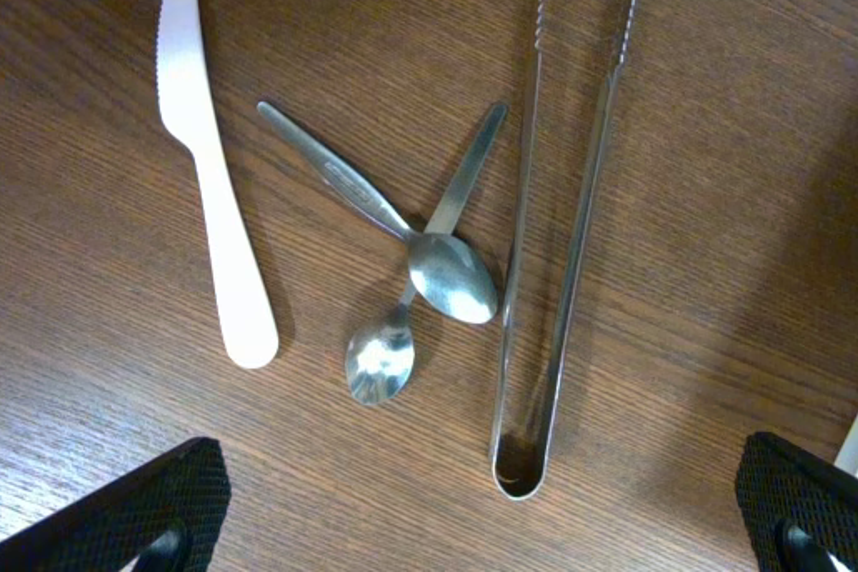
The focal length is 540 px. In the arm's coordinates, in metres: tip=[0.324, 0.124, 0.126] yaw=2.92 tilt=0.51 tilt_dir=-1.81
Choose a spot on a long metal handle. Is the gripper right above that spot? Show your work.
Long metal handle: at (354, 187)
Where the gripper would land: (479, 369)
Error right in the image ≈ -0.054 m
Error up in the image ≈ 0.077 m
Image right, in the arm's axes = (cos(yaw), sin(yaw)) = (cos(2.92), sin(2.92)) = (-0.976, 0.220)
Image up, in the arm's axes = (-sin(yaw), cos(yaw)) = (-0.220, -0.976)
Move = error right × image right + error up × image up = -0.054 × (-0.976, 0.220) + 0.077 × (-0.220, -0.976) = (0.036, -0.087) m
Goal = tip + move = (0.324, 0.124) + (0.036, -0.087) = (0.360, 0.037) m
Distance to move = √(0.036² + (-0.087)²) = 0.094 m
Lined up (within 0.02 m)? 0.094 ≥ 0.02, so no
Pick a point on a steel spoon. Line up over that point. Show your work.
Steel spoon: at (448, 272)
Where the gripper would land: (479, 369)
Error right in the image ≈ -0.013 m
Error up in the image ≈ 0.040 m
Image right, in the arm's axes = (cos(yaw), sin(yaw)) = (cos(2.92), sin(2.92)) = (-0.976, 0.220)
Image up, in the arm's axes = (-sin(yaw), cos(yaw)) = (-0.220, -0.976)
Move = error right × image right + error up × image up = -0.013 × (-0.976, 0.220) + 0.040 × (-0.220, -0.976) = (0.004, -0.042) m
Goal = tip + move = (0.324, 0.124) + (0.004, -0.042) = (0.328, 0.082) m
Distance to move = √(0.004² + (-0.042)²) = 0.042 m
Lined up to begin with (within 0.02 m)? 0.042 ≥ 0.02, so no
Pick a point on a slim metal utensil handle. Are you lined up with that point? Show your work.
Slim metal utensil handle: at (520, 487)
Where the gripper would land: (479, 369)
Error right in the image ≈ 0.017 m
Error up in the image ≈ -0.049 m
Image right, in the arm's axes = (cos(yaw), sin(yaw)) = (cos(2.92), sin(2.92)) = (-0.976, 0.220)
Image up, in the arm's axes = (-sin(yaw), cos(yaw)) = (-0.220, -0.976)
Move = error right × image right + error up × image up = 0.017 × (-0.976, 0.220) + (-0.049) × (-0.220, -0.976) = (-0.006, 0.052) m
Goal = tip + move = (0.324, 0.124) + (-0.006, 0.052) = (0.318, 0.176) m
Distance to move = √((-0.006)² + 0.052²) = 0.052 m
Lined up (within 0.02 m)? 0.052 ≥ 0.02, so no
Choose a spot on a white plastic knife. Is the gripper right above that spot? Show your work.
White plastic knife: at (187, 110)
Where the gripper would land: (479, 369)
Error right in the image ≈ -0.125 m
Error up in the image ≈ 0.107 m
Image right, in the arm's axes = (cos(yaw), sin(yaw)) = (cos(2.92), sin(2.92)) = (-0.976, 0.220)
Image up, in the arm's axes = (-sin(yaw), cos(yaw)) = (-0.220, -0.976)
Move = error right × image right + error up × image up = -0.125 × (-0.976, 0.220) + 0.107 × (-0.220, -0.976) = (0.098, -0.132) m
Goal = tip + move = (0.324, 0.124) + (0.098, -0.132) = (0.422, -0.008) m
Distance to move = √(0.098² + (-0.132)²) = 0.164 m
Lined up (within 0.02 m)? 0.164 ≥ 0.02, so no
